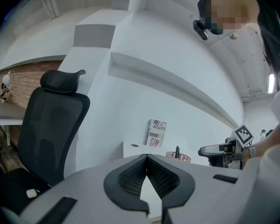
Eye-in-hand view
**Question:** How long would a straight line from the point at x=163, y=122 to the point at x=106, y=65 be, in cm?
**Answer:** About 74.1 cm

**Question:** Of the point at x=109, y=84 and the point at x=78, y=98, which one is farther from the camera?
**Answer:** The point at x=109, y=84

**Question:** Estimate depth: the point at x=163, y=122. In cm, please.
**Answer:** About 71.0 cm

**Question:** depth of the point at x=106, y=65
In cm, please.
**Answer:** About 56.8 cm

